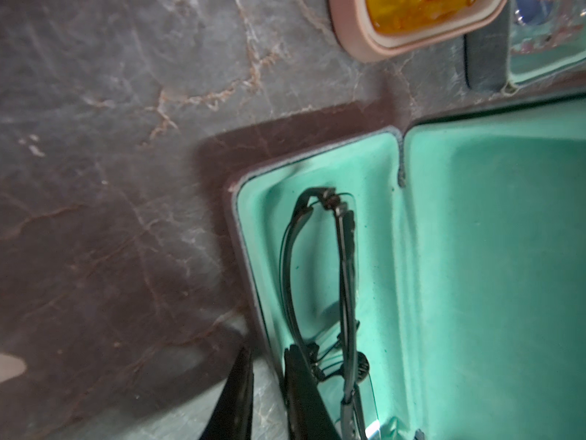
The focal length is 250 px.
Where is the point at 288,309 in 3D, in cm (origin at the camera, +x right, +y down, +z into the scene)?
(-0.2, 3.2, 9.5)

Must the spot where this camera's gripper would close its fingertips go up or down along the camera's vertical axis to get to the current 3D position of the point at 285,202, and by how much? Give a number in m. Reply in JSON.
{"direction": "up", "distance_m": 0.056}

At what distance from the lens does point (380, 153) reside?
9.8 centimetres

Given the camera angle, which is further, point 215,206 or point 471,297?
point 471,297

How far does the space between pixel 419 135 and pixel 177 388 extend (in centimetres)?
12.4

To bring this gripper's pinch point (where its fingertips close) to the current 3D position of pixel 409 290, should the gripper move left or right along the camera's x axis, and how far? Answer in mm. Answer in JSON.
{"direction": "right", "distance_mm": 61}

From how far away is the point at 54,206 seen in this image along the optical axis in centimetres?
6.1

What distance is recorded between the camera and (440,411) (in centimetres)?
12.8

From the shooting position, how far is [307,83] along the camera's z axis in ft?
0.29

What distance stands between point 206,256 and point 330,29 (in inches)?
3.37

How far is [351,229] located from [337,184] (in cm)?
1.7

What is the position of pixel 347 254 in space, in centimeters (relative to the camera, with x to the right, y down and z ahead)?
(2.1, 1.3, 9.9)

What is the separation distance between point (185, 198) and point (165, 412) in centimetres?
7.5

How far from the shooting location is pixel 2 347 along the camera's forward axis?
62mm

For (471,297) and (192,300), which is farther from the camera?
(471,297)

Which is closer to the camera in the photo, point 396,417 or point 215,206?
point 215,206

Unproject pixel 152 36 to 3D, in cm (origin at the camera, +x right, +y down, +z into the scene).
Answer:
(-3.9, -4.7, 6.4)

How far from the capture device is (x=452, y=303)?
0.363 ft

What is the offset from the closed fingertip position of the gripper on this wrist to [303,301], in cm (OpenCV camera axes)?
(1.3, -1.9, 0.5)

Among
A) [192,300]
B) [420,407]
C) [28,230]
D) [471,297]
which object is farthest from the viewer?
[420,407]

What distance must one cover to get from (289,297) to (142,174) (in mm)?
64

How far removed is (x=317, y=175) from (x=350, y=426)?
0.350 ft

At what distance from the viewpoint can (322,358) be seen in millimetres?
109

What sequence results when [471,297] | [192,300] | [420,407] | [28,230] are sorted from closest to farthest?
[28,230] < [192,300] < [471,297] < [420,407]

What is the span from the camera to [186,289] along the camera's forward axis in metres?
0.08

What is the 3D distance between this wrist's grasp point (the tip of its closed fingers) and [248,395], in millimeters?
18

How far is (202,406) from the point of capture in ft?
0.31
